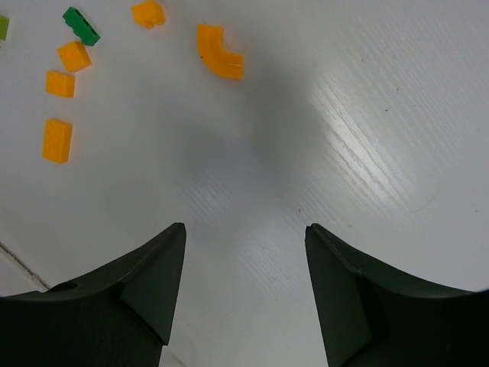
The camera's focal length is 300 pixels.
Horizontally, relative to the curved orange plastic brick near (226, 64), is the orange square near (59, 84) left or right in the picture?
left
Please state whether the orange square is down or up from the tiny dark green brick near (75, 21) in the image frame.
down
In this frame, does nudging the small orange brick near (73, 55) right put more distance between it and the gripper? Answer yes or no.
no
The curved orange plastic brick near (226, 64) stays where it is. Does the tiny dark green brick near (75, 21) need to be moved left or right to reach it?
right
